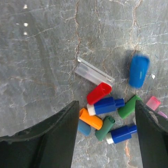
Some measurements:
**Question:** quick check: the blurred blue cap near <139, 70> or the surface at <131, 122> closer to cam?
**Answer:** the blurred blue cap near <139, 70>

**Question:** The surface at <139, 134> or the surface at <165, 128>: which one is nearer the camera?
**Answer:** the surface at <165, 128>

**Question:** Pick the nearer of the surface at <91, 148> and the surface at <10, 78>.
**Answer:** the surface at <10, 78>

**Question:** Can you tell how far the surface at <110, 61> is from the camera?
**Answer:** 5.9 inches

